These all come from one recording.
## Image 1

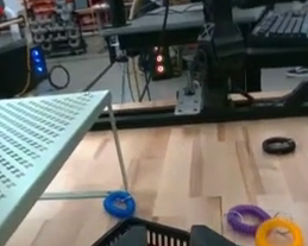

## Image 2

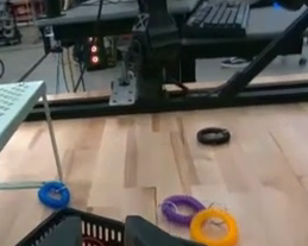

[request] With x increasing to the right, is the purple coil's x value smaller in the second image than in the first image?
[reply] yes
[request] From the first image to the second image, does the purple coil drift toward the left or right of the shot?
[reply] left
